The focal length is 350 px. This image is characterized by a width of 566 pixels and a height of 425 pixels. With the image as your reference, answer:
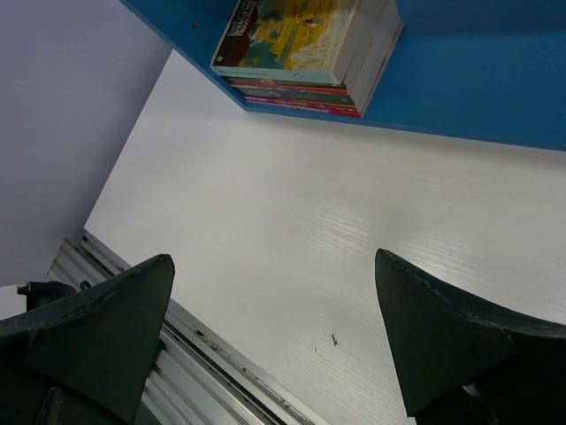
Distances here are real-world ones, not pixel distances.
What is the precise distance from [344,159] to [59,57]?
0.550 meters

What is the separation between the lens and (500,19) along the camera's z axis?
0.350 metres

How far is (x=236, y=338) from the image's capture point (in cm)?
41.3

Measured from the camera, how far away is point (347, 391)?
1.070 ft

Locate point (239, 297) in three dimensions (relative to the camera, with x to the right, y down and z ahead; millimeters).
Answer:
(-56, 101, 430)

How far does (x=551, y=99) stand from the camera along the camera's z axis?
30.0cm

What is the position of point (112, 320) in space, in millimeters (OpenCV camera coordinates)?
(-48, 30, 97)

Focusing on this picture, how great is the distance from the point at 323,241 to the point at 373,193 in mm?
76

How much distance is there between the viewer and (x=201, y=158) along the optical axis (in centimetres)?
55.3

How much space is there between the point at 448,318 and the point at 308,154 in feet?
1.222

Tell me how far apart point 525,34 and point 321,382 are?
0.390m

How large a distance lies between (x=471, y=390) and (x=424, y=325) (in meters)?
0.025

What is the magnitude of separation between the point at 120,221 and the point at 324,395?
0.464m

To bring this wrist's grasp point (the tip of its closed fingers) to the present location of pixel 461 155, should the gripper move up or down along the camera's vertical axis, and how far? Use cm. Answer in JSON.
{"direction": "up", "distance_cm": 7.7}

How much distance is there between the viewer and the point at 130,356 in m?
0.108

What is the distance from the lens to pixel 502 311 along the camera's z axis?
0.272 ft

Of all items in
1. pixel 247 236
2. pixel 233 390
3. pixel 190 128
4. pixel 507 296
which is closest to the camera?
pixel 507 296

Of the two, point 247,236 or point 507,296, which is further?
point 247,236

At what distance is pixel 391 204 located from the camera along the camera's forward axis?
360 mm

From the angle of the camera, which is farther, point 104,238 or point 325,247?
point 104,238

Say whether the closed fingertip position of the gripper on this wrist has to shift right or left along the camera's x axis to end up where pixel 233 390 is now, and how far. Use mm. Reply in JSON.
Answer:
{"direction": "left", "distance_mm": 53}

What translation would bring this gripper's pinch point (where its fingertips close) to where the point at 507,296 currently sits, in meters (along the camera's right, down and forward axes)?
(0.187, 0.047, 0.133)

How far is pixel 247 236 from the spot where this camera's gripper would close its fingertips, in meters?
0.306

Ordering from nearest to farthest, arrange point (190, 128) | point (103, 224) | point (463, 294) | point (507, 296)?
point (463, 294) < point (507, 296) < point (190, 128) < point (103, 224)

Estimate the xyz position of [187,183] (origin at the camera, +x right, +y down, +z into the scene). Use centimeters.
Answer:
(-15.5, -4.9, 55.2)

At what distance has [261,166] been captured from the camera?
18.78 inches

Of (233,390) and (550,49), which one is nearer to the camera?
(550,49)
